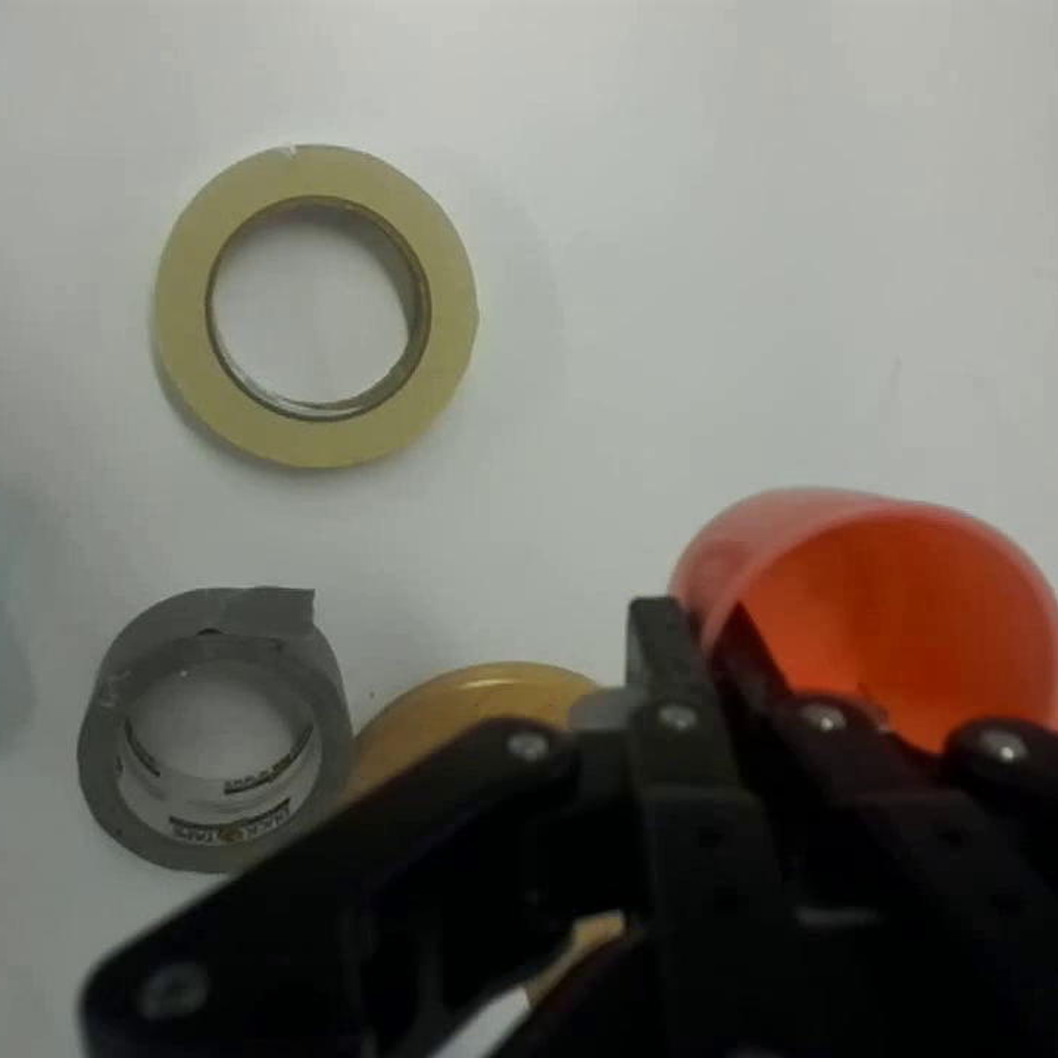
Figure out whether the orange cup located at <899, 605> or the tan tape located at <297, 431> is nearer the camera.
orange cup

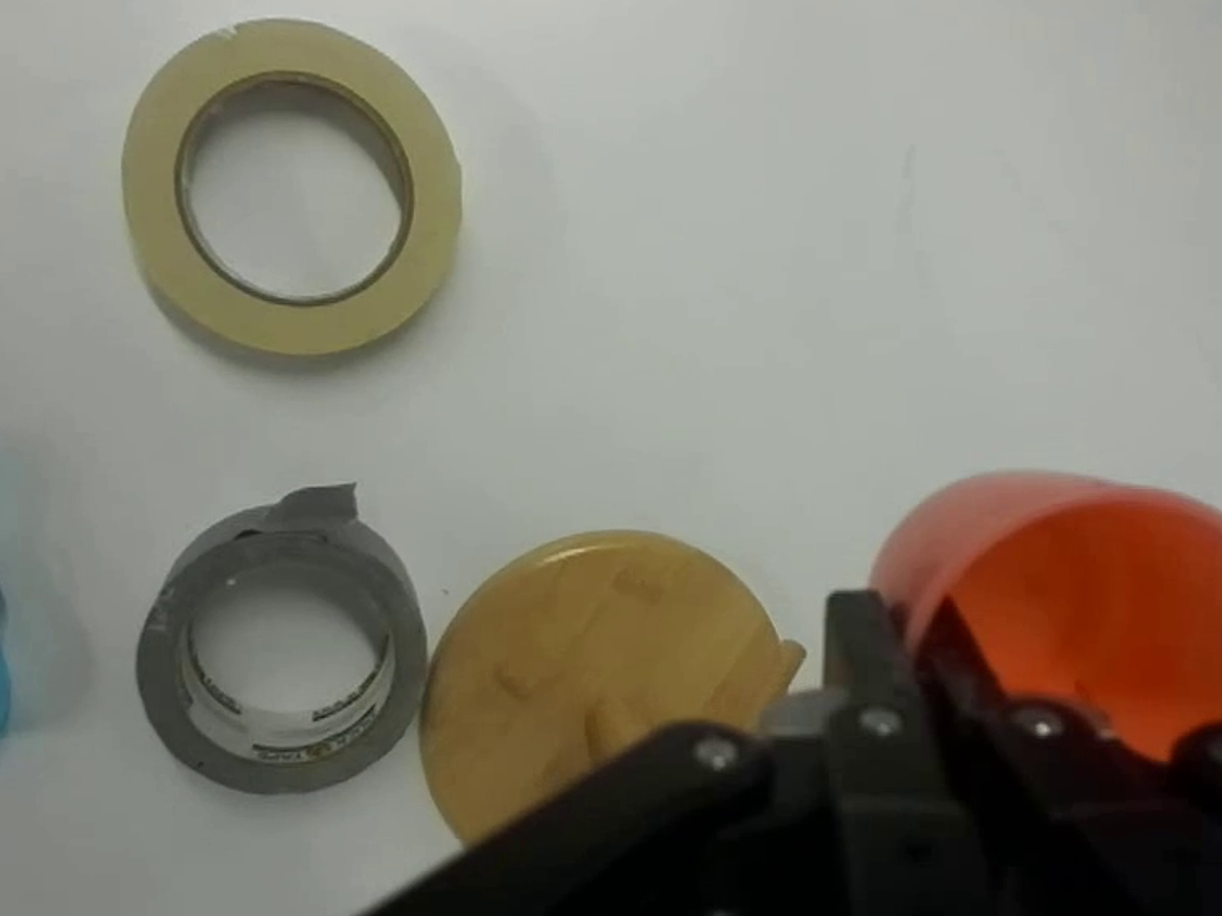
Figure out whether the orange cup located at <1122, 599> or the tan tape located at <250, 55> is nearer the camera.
orange cup

